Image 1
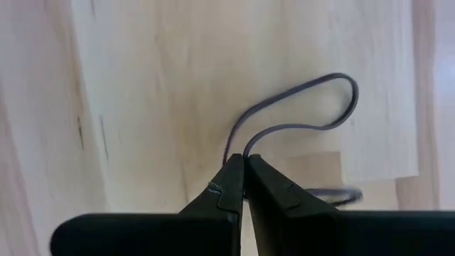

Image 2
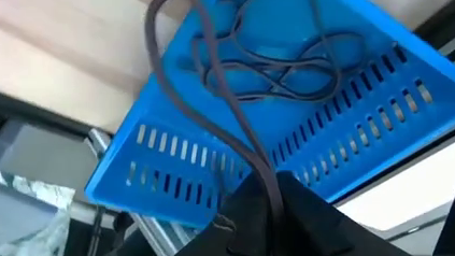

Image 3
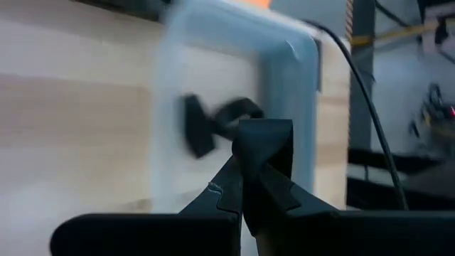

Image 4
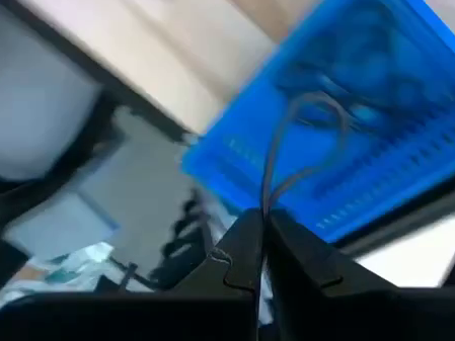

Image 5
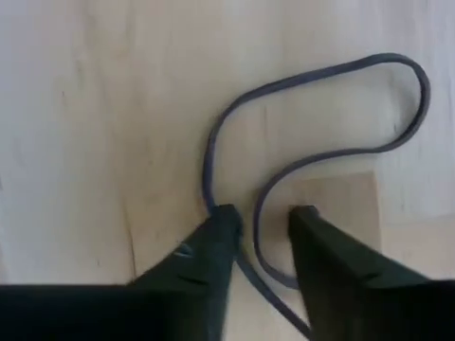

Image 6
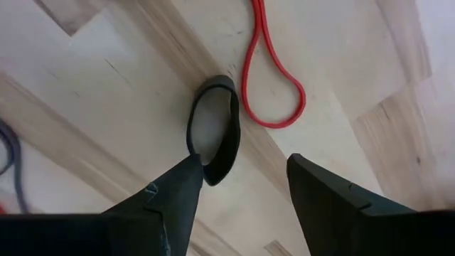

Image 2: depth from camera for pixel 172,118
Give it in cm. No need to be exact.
About 22 centimeters
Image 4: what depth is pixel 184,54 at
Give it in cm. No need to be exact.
About 24 centimeters
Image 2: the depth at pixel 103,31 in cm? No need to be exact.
About 18 centimeters
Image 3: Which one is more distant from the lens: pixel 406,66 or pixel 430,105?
Pixel 430,105
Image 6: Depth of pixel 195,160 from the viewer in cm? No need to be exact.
About 10 centimeters
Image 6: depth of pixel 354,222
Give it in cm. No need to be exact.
About 6 centimeters
